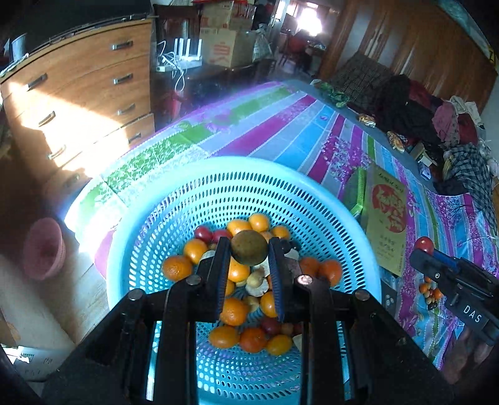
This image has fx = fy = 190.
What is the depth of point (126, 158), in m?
0.351
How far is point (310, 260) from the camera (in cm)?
28.9
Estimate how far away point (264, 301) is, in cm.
23.9
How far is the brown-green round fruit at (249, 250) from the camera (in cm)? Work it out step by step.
Physical size ≈ 2.3 cm
Edges: (248, 229), (251, 266)
Size in pixels = √((251 − 248)² + (266 − 229)²) = 37 px
Depth = focal length × physical size / size in pixels = 190 × 2.3 / 37 = 11.8 cm
